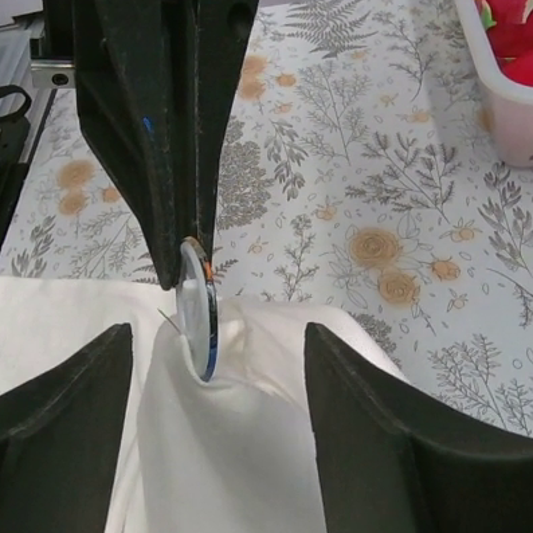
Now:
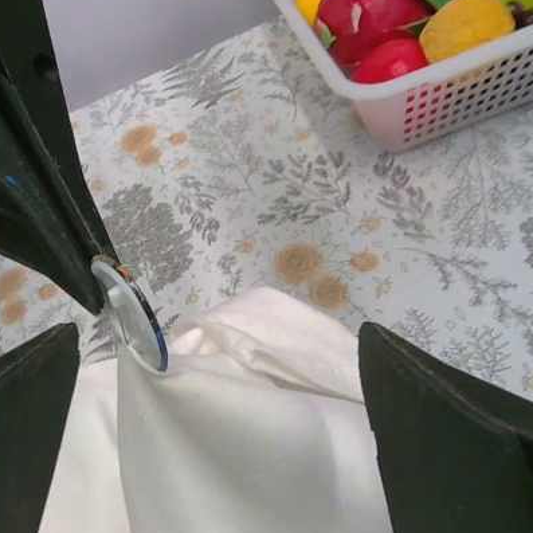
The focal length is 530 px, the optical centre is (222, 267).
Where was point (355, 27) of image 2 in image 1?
[523, 17]
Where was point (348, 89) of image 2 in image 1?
[497, 82]
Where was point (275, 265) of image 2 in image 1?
[351, 243]
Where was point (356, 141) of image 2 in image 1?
[474, 142]
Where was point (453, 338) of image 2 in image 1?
[515, 379]
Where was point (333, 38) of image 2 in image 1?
[493, 22]
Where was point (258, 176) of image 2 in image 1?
[359, 146]
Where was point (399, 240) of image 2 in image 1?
[489, 260]
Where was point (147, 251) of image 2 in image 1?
[222, 186]
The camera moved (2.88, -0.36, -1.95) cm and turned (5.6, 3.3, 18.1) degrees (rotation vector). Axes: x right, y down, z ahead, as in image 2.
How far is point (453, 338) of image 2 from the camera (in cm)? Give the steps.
Match in image 1: (515, 379)
Lens distortion: small
With the camera's turn undone = (515, 379) rotated by (-5.6, -3.3, -18.1) degrees = (509, 337)
Shift in x = 509 - 453 = 56 px
Pixels from centre = 509 - 222 = 287 px
Depth = (focal length × move right - pixels from centre × move ahead) / shift = (530 × 2.88 - 287 × (-1.95)) / 56 = (1526.4 - (-559.65)) / 56 = 2086.05 / 56 = 37.3 cm
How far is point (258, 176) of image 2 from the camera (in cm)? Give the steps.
Match in image 1: (359, 146)
Lens distortion: small
With the camera's turn undone = (359, 146) rotated by (-5.6, -3.3, -18.1) degrees = (290, 169)
Shift in x = 290 - 258 = 32 px
Pixels from centre = 290 - 222 = 68 px
Depth = (focal length × move right - pixels from centre × move ahead) / shift = (530 × 2.88 - 68 × (-1.95)) / 32 = (1526.4 - (-132.6)) / 32 = 1659 / 32 = 51.8 cm
